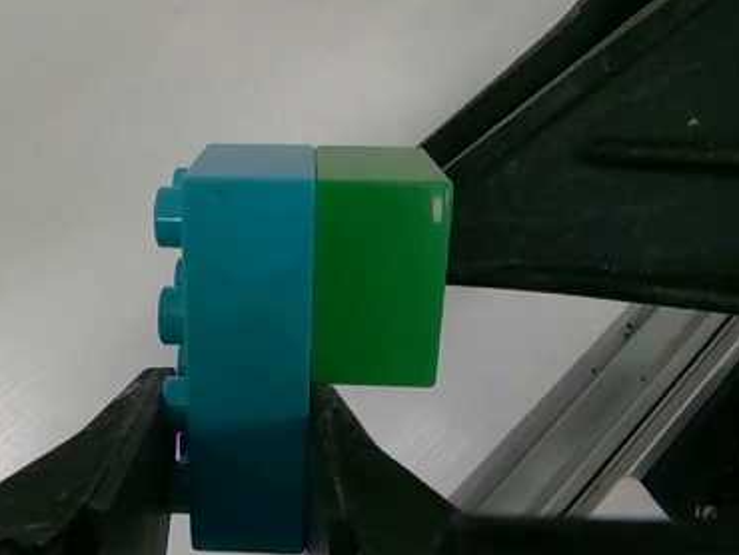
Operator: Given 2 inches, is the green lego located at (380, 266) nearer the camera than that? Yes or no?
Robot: no
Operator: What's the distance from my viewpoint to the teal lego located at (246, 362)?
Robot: 5 inches
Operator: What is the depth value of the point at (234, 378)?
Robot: 5 inches
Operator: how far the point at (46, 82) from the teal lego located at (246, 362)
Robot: 13 inches
